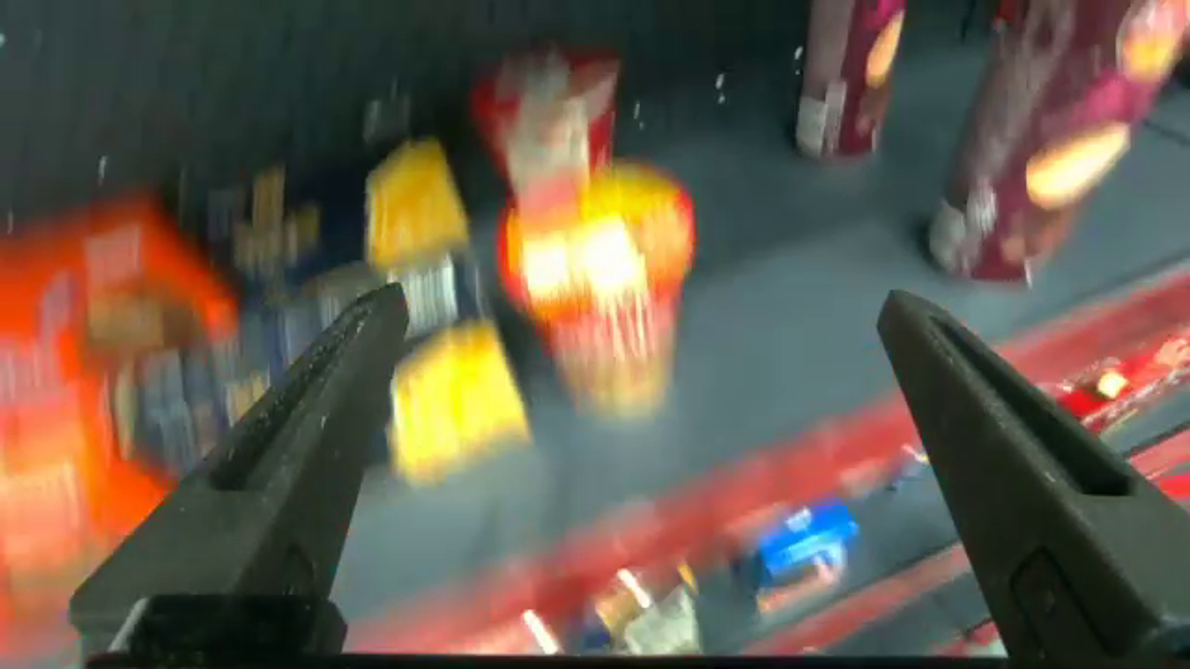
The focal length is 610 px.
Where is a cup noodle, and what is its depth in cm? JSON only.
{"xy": [1084, 56], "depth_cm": 26.2}
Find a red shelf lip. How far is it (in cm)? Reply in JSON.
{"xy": [845, 454], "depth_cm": 33.1}
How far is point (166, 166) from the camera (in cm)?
38.5
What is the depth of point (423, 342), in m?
0.271
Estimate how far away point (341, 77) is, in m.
0.393
